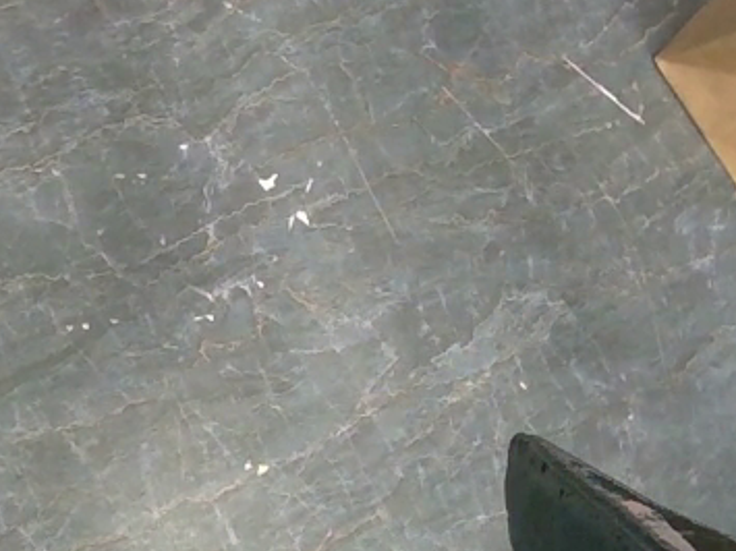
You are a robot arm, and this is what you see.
From this vantage point, how far off is the surface at (98, 255)? Use centimeters.
41.0
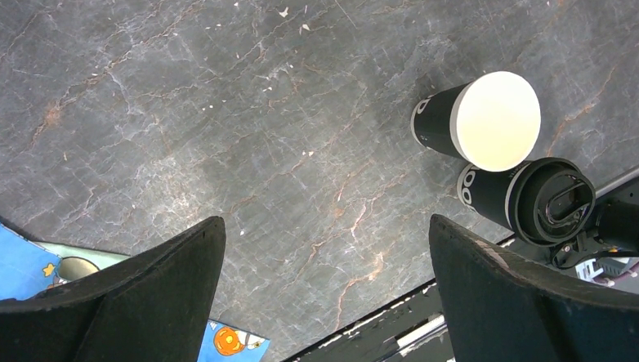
From this vantage point, how far off is the surface at (276, 157)? Use centimeters.
37.2
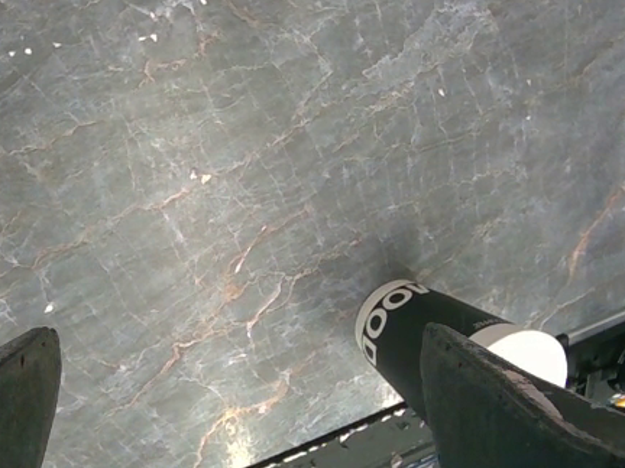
From this vantage point, how far off is the surface at (605, 200)? Use centimeters.
51.9
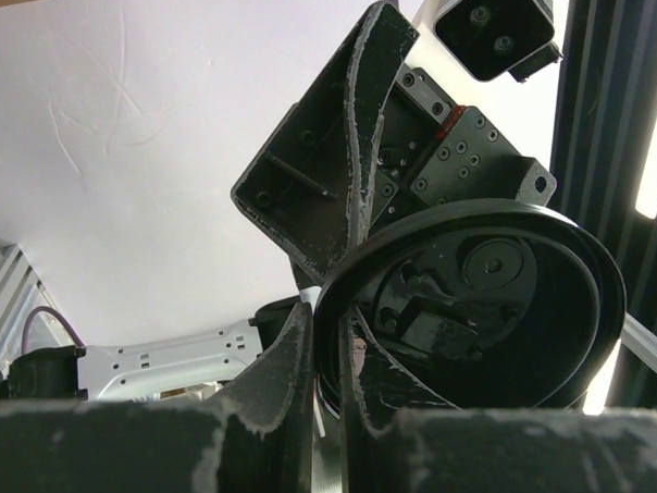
From this vantage point, how far off is the surface at (483, 167)? Use centimeters.
22.7
